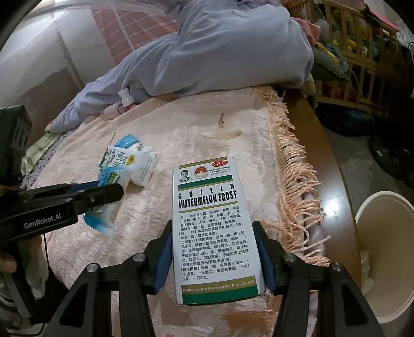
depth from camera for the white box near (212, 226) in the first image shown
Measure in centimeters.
9.4 cm or so.

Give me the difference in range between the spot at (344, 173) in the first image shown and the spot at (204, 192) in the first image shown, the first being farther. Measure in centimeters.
Approximately 51.8 cm.

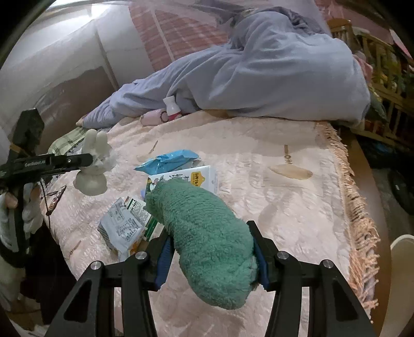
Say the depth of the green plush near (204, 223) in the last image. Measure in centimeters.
About 8.3 cm.

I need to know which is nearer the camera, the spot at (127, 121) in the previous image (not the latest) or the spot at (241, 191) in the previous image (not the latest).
The spot at (241, 191) in the previous image (not the latest), it seems.

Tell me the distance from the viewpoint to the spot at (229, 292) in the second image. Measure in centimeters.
6.2 cm or so.

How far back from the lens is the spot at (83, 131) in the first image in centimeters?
Depth: 63.6 cm.

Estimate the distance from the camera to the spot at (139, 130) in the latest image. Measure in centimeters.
Around 58.3 cm.

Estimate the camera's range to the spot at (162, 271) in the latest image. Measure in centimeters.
Close to 7.4 cm.

